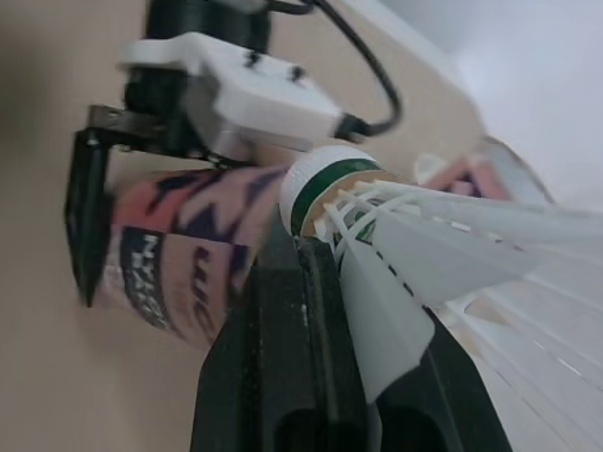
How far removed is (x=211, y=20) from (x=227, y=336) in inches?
7.04

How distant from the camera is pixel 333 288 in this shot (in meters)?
0.071

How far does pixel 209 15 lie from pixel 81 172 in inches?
3.32

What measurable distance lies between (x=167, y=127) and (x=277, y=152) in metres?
0.057

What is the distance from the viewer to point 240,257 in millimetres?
127

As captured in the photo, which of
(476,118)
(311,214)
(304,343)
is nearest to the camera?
(304,343)

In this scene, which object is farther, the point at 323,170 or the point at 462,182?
the point at 462,182

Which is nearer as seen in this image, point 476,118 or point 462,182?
point 462,182

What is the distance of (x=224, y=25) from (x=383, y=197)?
15.5 centimetres

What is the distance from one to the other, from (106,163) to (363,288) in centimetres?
15.9

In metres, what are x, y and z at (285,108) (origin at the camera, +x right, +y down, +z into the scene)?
(-0.005, -0.038, 0.163)

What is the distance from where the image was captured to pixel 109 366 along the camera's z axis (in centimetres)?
22.1

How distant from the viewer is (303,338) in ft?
0.209

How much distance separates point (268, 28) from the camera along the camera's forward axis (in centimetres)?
23.8

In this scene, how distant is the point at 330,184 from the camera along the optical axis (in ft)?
0.312

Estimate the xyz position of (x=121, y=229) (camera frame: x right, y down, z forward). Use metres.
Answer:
(-0.066, 0.001, 0.185)

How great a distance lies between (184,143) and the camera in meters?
0.202

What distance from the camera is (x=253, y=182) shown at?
0.455 feet

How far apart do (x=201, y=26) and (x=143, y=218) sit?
8.8cm

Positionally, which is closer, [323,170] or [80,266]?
[323,170]

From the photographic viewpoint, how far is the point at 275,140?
0.555 feet

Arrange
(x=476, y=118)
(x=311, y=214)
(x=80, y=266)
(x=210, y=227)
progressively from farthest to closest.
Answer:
(x=476, y=118)
(x=80, y=266)
(x=210, y=227)
(x=311, y=214)

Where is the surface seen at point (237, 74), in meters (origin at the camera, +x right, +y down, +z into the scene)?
(-0.021, -0.049, 0.163)
